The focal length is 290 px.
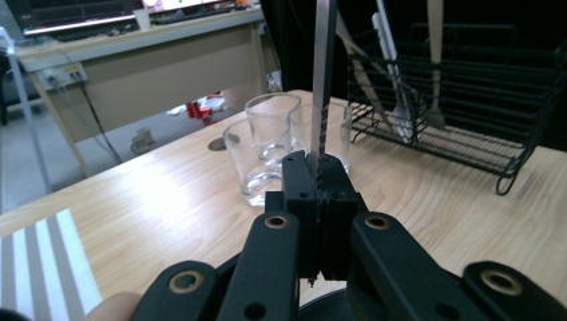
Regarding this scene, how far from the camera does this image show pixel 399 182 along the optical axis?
0.343 metres

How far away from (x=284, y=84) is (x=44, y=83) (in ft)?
3.597

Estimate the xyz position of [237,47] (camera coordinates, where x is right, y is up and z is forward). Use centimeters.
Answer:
(-28.3, 70.0, 179.6)

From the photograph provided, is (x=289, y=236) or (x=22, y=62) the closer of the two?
(x=289, y=236)

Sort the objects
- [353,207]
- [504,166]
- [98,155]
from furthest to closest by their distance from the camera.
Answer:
[98,155], [504,166], [353,207]

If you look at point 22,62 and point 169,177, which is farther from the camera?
point 22,62

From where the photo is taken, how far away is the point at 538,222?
0.269 metres

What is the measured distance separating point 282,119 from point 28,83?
4.545 ft

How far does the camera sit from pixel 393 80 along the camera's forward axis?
36.3 centimetres

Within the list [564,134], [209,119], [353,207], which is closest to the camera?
[353,207]

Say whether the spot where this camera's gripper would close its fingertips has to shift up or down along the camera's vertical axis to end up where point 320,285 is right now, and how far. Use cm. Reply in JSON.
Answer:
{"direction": "down", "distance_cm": 9.7}

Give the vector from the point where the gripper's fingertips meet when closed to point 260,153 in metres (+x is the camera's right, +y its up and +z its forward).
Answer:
(-0.033, 0.015, 0.182)

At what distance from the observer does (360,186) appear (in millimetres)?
345

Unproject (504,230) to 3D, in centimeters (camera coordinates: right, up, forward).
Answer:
(20.5, -6.5, 26.6)

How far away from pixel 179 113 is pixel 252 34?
1.044 m

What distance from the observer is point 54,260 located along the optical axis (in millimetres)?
301

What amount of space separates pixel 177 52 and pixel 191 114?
870 millimetres

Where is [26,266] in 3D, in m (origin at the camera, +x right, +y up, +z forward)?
(-0.266, -0.110, 0.298)

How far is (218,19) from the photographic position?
5.412 feet

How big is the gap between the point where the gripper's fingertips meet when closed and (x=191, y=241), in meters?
0.229

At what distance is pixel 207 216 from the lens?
333 mm

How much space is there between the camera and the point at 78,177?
1745 millimetres

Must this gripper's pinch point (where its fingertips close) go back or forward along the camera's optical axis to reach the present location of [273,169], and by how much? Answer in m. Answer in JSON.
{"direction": "forward", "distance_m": 0.196}

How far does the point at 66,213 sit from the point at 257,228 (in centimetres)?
40.7

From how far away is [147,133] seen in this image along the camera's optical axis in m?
2.023

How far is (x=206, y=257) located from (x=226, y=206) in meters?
0.073

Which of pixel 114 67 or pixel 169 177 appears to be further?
pixel 114 67
